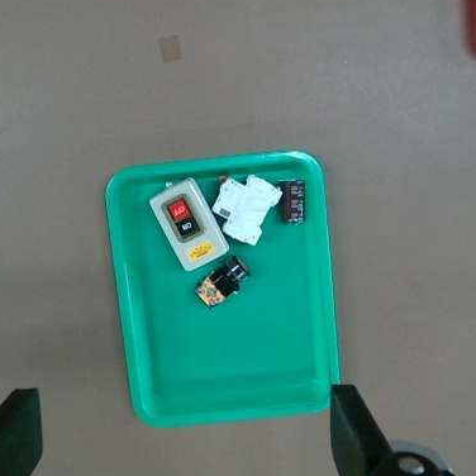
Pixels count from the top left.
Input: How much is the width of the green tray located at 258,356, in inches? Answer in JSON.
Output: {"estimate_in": 10.4}
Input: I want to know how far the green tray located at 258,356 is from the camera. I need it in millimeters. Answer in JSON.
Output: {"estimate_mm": 637}
